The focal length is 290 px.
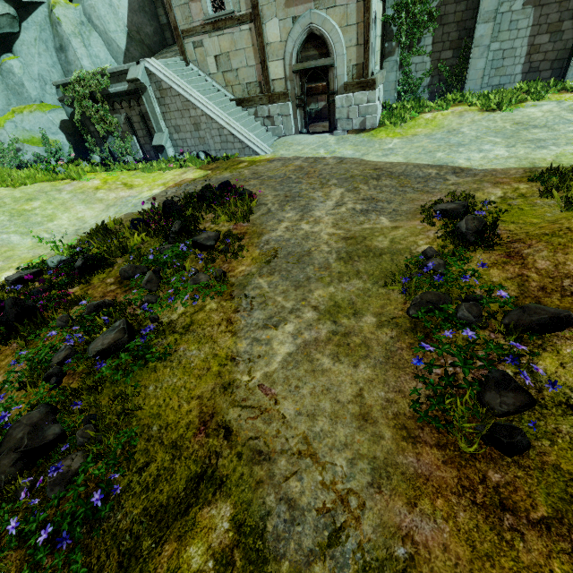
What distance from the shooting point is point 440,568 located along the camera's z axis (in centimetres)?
198

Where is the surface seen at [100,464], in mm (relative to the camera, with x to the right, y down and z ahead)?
(-1864, 1783, 2875)

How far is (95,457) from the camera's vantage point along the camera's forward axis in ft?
9.46

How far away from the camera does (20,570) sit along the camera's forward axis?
233 cm

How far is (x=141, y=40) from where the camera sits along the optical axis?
51.3ft

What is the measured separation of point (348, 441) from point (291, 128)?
45.1ft

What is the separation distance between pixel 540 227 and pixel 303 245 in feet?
13.1

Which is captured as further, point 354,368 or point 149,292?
point 149,292

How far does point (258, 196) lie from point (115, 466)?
7.07 meters

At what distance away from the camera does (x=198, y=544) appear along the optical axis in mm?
2295

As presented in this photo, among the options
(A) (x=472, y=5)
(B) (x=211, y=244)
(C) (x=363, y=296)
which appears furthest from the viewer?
(A) (x=472, y=5)

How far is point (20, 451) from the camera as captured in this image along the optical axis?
9.56 ft

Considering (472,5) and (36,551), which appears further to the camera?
(472,5)

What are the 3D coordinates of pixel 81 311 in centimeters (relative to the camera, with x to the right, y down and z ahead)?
(-365, 44, 509)

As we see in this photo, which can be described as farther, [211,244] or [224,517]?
[211,244]

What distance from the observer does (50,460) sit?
9.73 feet

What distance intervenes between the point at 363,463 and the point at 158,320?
3543 millimetres

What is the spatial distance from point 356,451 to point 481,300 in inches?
98.9

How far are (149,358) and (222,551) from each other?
2.26 metres

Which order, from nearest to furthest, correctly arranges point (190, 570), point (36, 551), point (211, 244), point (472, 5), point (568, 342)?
point (190, 570), point (36, 551), point (568, 342), point (211, 244), point (472, 5)

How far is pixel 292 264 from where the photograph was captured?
526 centimetres

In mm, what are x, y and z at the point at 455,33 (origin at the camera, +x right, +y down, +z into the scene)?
(7547, -11311, 12812)

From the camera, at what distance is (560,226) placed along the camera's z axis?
4512 mm
